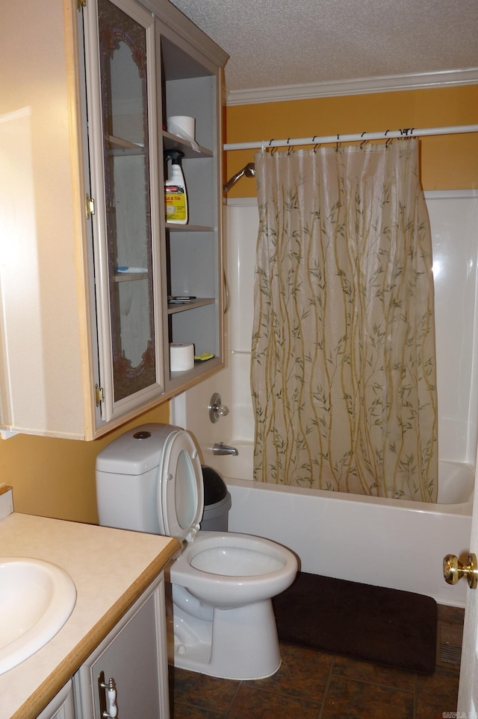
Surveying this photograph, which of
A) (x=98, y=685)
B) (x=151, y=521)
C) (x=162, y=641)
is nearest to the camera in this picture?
(x=98, y=685)

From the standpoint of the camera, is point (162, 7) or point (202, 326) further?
point (202, 326)

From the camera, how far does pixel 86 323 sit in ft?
4.56

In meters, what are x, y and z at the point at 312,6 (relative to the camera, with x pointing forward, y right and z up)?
(1.88, 0.25, 1.18)

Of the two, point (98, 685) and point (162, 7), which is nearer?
point (98, 685)

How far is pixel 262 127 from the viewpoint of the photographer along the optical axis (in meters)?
3.00

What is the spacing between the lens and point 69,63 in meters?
1.29

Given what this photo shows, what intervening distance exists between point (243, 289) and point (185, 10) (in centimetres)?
163

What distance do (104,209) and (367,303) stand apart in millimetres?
1505

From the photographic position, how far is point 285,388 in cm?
277

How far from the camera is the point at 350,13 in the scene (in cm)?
195

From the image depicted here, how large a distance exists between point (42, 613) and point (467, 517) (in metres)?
1.81

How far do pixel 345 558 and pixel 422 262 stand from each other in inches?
54.6

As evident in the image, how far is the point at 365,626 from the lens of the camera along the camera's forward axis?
2.33 m

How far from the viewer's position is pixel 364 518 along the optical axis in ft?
8.28

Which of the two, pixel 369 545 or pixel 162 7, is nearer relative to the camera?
pixel 162 7

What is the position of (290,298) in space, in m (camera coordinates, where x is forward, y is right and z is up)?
(2.70, 0.25, 0.29)

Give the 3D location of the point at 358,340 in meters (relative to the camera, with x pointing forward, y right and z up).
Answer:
(2.64, 0.56, 0.09)

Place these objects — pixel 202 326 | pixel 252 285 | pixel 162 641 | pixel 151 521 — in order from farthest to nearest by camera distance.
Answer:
pixel 252 285 > pixel 202 326 > pixel 151 521 > pixel 162 641

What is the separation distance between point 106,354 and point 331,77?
198 centimetres

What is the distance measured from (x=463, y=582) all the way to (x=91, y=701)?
1765mm

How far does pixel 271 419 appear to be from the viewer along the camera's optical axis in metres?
2.81

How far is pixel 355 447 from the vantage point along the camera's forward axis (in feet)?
9.00
